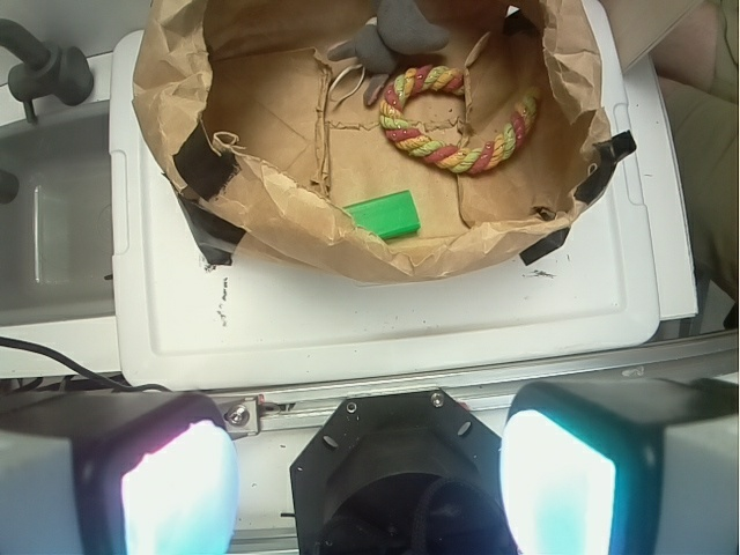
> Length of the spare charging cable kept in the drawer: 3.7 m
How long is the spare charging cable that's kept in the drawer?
3.7 m
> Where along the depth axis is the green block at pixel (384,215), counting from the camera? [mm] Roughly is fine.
275 millimetres
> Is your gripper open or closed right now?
It is open, with a wide gap between the two fingers.
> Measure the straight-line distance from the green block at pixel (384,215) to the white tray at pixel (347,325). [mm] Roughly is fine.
85 millimetres
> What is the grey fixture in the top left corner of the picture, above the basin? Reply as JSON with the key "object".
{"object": "faucet"}
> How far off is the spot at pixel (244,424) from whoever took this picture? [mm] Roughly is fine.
280 millimetres
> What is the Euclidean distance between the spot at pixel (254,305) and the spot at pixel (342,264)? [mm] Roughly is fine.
130 millimetres
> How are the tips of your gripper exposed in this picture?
They are overexposed, glowing almost white with tints of pink and cyan.
